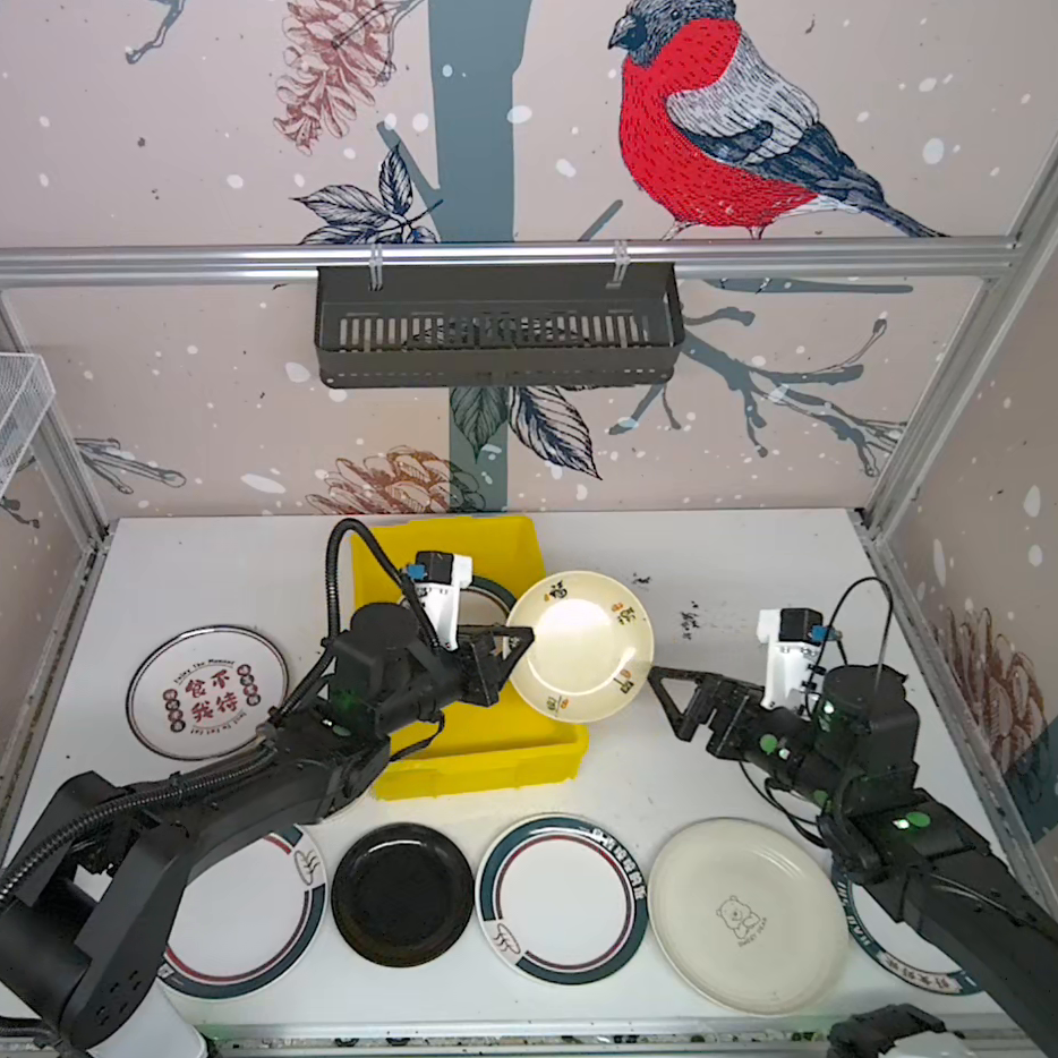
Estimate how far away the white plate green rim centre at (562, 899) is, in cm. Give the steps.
Edge pixels: (523, 976), (600, 822)
Real size ≈ 18.1 cm
Size in pixels = √((600 - 523)² + (976 - 822)²) = 172 px
Focal length ≈ 820 px
Distance from the camera = focal length × real size / size in pixels = 820 × 18.1 / 172 = 86.3 cm
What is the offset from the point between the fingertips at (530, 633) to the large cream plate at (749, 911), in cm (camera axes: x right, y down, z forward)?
23.2, 29.2, 3.0
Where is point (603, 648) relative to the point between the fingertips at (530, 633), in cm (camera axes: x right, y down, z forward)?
7.4, 1.5, 0.1
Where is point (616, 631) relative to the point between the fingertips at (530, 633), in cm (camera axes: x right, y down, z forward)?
8.9, -0.2, 0.9
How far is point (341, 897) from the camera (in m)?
0.86
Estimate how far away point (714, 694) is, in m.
0.71
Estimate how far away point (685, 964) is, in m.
0.83
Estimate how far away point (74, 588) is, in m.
1.24
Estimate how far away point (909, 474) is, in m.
1.22
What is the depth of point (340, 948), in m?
0.84
